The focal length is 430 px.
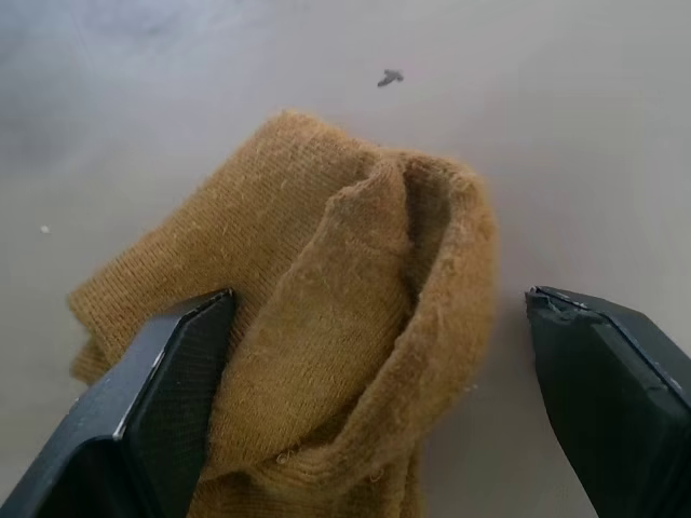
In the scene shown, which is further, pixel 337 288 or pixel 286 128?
pixel 286 128

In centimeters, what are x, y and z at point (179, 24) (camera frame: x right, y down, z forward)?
(-6.2, -9.2, 16.6)

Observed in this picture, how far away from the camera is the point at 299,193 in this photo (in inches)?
4.27

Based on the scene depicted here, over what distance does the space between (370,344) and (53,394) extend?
94 millimetres

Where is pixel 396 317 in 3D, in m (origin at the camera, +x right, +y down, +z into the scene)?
(0.011, 0.012, 0.084)

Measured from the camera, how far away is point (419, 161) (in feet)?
0.277

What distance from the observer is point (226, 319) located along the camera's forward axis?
0.095 m

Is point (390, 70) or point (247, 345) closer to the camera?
point (247, 345)

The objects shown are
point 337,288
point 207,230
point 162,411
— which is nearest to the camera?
point 162,411

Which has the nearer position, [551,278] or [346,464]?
[346,464]

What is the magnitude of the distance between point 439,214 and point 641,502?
55mm

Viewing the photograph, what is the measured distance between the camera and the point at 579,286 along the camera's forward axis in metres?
0.096

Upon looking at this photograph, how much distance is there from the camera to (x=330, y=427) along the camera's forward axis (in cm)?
8.1

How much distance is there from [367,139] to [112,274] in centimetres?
7.8

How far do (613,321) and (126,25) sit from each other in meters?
0.197

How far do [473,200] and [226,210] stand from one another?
0.212 feet

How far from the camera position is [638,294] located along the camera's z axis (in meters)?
0.094

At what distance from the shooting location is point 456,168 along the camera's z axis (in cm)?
8.0

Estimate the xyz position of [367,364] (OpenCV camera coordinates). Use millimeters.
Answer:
(5, 20, 82)

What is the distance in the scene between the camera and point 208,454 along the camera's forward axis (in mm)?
79

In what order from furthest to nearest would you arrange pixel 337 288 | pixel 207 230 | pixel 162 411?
1. pixel 207 230
2. pixel 337 288
3. pixel 162 411

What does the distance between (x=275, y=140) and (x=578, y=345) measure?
86 mm

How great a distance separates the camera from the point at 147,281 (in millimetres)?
102
